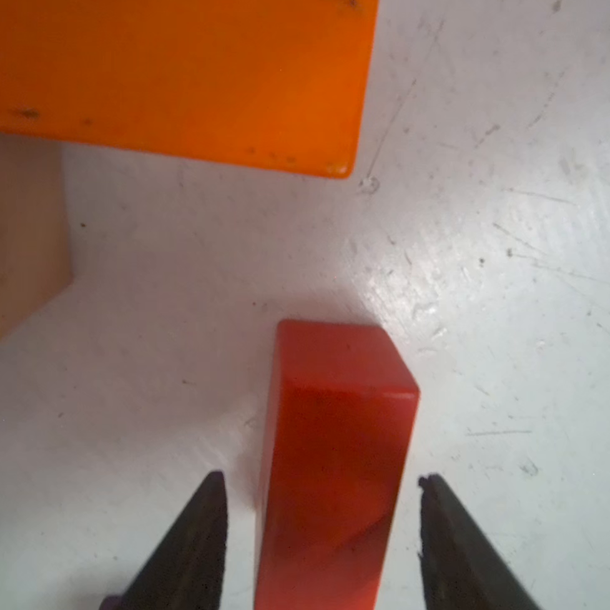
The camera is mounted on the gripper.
**Question:** In the tool frame, what's the up-or-down component of the offset to the red block at [333, 404] from the tool axis?
**Answer:** Up 1.1 inches.

**Question:** Sideways, where's the red block at [333, 404] compared to the fingertips?
**Answer:** Right 0.1 inches.

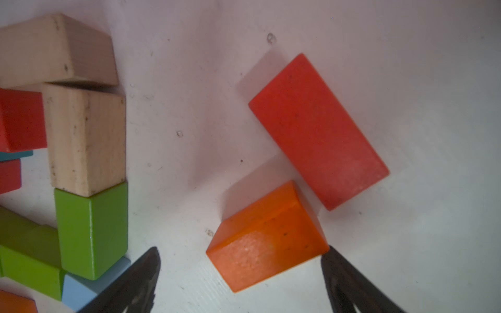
**Question:** In the tool frame, what's the up-or-down component of the offset to the red brick at [318, 132] from the tool axis?
**Answer:** Up 2.4 inches.

**Question:** Sideways, where's the red brick at [318, 132] compared to the fingertips?
**Answer:** Right 1.3 inches.

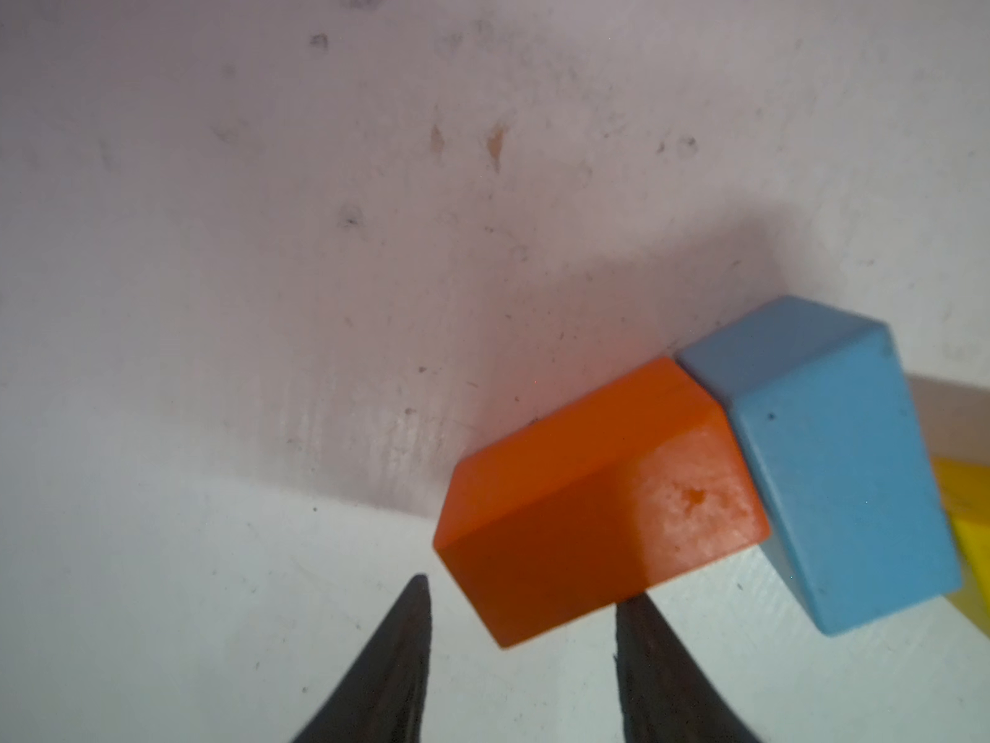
**Question:** In the tool frame, what's the up-or-down component of the offset to the light-blue wooden brick at [836, 462] from the tool axis?
**Answer:** Up 1.5 inches.

**Question:** Sideways, where's the light-blue wooden brick at [836, 462] compared to the fingertips?
**Answer:** Right 2.3 inches.

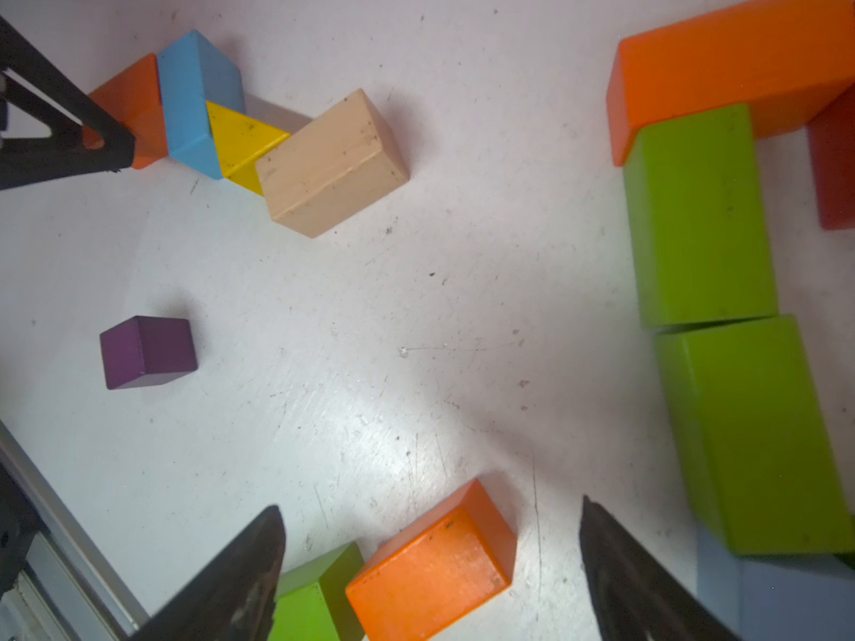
**Question:** In the tool frame, what's the up-or-down component of the offset to the green wooden brick at [312, 598] from the tool axis?
**Answer:** Down 2.8 inches.

**Question:** Sideways, where's the green wooden brick at [312, 598] compared to the fingertips?
**Answer:** Left 2.0 inches.

